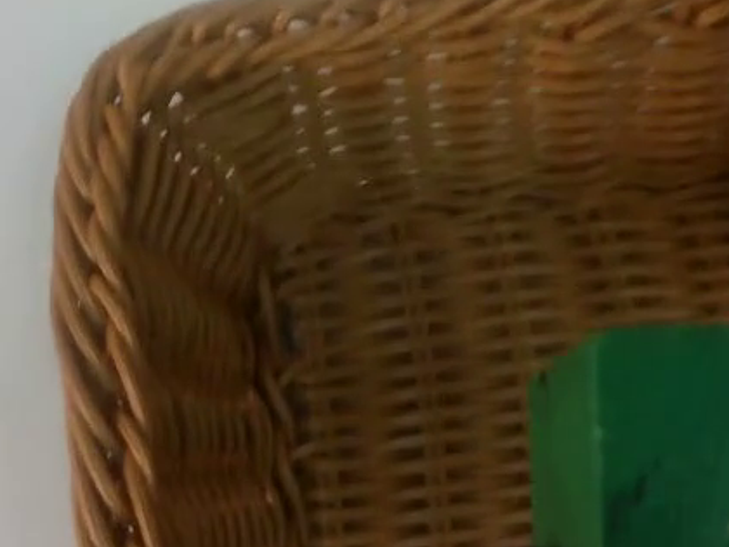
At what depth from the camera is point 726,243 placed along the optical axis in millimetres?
249

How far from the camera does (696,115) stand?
0.234 m

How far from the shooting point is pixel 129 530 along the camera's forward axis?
180mm

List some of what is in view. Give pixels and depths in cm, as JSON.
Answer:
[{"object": "basket", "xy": [151, 419], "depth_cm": 18.8}]

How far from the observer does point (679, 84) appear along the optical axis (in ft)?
0.740

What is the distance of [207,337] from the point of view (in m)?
0.220

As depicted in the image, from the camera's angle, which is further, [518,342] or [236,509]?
[518,342]

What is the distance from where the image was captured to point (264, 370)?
0.238 m

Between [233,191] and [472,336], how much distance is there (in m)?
0.063

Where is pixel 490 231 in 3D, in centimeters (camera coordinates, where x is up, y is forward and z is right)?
(1.0, 24.9, 2.9)

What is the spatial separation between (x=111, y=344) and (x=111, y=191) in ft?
0.095

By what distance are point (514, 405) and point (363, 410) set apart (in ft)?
0.112

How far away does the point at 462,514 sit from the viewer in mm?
232

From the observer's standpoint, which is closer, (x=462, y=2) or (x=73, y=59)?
(x=462, y=2)

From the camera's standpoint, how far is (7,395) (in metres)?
0.251

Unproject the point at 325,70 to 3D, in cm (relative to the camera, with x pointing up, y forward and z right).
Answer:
(4.0, 21.3, -0.8)

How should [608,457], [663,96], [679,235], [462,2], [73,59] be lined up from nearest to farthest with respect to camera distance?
[608,457] → [462,2] → [663,96] → [679,235] → [73,59]
